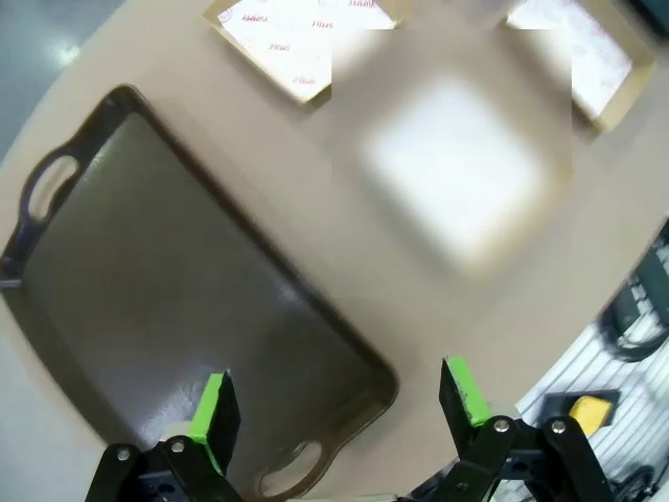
the spot at column 91, row 389 depth from viewpoint ... 13 in
the spot at column 650, row 366 depth from viewpoint ... 18 in
the spot at column 617, row 344 depth from viewpoint ... 18 in
the spot at column 225, row 59 depth from viewpoint ... 12 in
the spot at column 599, row 187 depth from viewpoint ... 12 in
